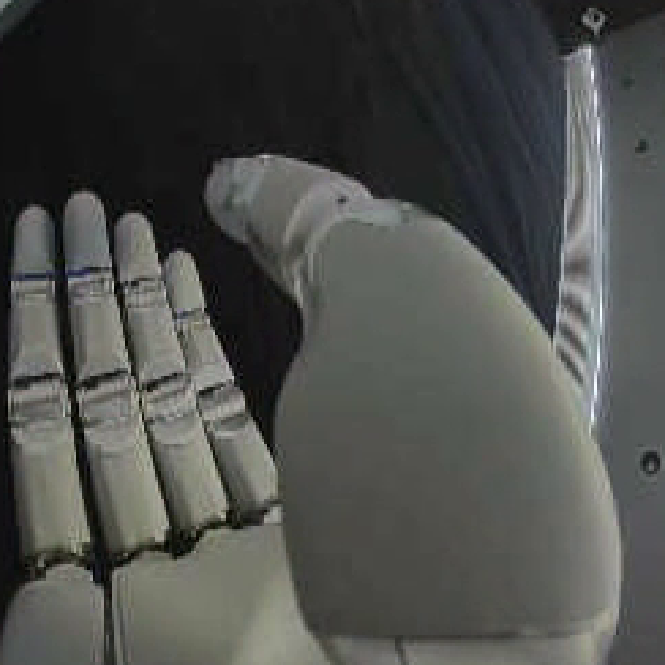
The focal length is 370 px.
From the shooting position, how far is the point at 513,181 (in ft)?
4.36

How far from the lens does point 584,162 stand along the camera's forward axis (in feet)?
6.24

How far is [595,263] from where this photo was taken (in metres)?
1.69

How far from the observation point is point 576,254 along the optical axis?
70.86 inches

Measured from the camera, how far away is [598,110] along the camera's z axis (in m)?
1.88

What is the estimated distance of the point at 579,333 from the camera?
5.451 feet

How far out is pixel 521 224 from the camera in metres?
1.40

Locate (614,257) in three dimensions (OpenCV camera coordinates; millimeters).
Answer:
(1496, -290, 1605)

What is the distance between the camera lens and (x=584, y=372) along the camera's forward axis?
1.58m

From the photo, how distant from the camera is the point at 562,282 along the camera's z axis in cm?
182.9
